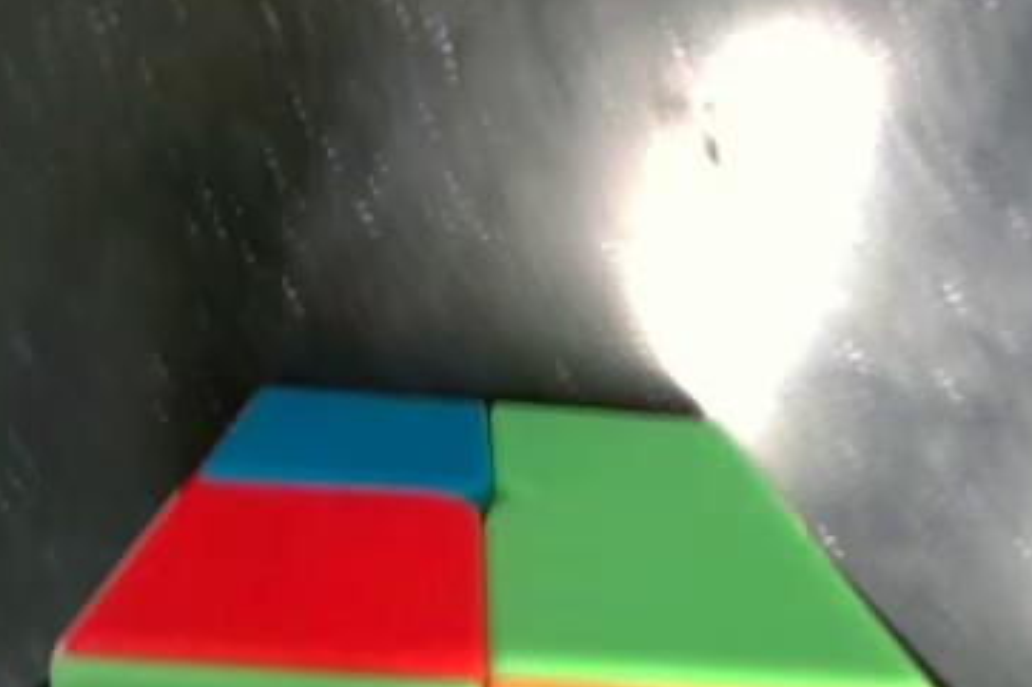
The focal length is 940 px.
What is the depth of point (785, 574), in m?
0.07
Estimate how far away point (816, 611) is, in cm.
7.0
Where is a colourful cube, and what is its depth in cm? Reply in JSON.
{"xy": [315, 437], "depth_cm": 9.2}
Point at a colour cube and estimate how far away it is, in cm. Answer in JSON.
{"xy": [357, 648], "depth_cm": 6.2}
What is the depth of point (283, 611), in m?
0.07
